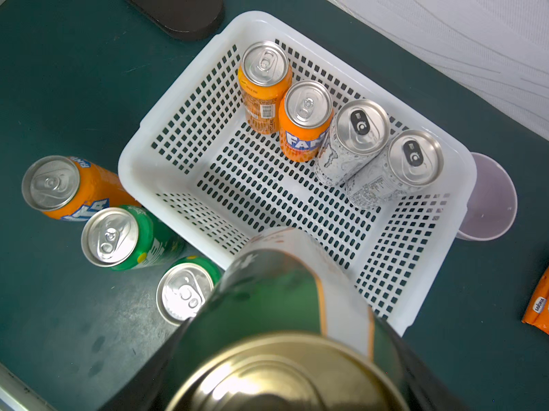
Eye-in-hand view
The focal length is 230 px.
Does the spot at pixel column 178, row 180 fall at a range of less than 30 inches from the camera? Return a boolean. true
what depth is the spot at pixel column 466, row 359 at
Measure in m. Approximately 0.336 metres.
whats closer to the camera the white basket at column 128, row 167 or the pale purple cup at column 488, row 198 The white basket.
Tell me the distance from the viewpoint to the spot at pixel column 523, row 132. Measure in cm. I'd estimate 40.1 centimetres.
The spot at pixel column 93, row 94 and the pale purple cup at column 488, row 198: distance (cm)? Roughly 64.1 centimetres in a straight line.
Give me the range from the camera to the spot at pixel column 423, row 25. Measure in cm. Roughly 38.0 centimetres from the viewpoint.
